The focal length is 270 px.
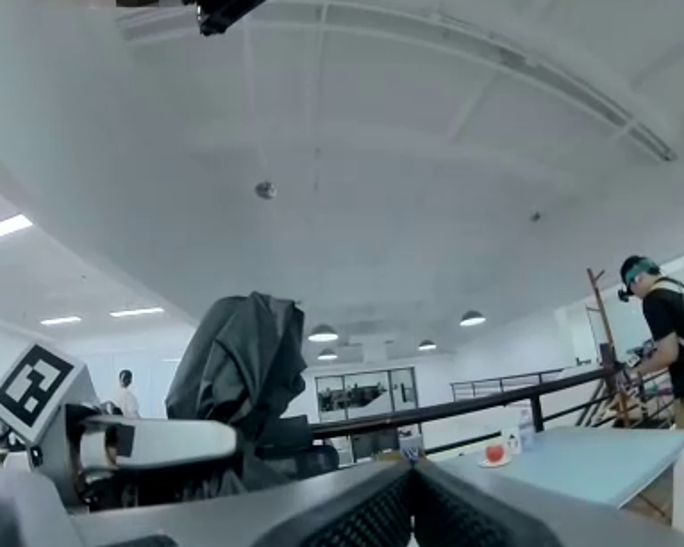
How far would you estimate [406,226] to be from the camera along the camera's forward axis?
4001mm

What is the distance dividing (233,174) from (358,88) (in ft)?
5.257

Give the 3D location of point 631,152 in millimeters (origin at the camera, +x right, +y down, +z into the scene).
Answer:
(3551, -1864, 2193)

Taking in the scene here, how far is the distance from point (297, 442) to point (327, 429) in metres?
0.203

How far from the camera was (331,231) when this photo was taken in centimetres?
406.1

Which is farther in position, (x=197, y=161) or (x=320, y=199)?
(x=320, y=199)

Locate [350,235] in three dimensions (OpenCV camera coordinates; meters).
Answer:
(0.126, -0.581, 4.161)

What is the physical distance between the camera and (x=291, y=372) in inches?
9.26

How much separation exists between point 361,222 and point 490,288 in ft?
11.528

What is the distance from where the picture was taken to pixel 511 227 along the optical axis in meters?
3.895

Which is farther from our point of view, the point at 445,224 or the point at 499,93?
the point at 445,224

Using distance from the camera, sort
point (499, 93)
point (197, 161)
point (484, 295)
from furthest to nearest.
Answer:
point (484, 295) > point (197, 161) > point (499, 93)

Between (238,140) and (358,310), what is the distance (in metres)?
4.282

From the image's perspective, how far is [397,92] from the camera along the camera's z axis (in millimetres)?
2406

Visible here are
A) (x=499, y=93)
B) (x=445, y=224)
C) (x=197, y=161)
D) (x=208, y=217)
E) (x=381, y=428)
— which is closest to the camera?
(x=381, y=428)

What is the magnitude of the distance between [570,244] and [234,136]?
5.338 meters

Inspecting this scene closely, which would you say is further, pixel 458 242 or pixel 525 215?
pixel 458 242

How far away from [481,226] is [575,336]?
3.129 m

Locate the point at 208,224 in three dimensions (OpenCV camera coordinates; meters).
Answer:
(-1.674, -0.637, 3.425)

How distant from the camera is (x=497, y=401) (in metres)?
1.211

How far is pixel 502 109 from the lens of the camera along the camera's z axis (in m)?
2.365

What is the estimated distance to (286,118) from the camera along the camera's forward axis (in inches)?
103.59

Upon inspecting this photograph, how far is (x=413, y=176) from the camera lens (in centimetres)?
325.7
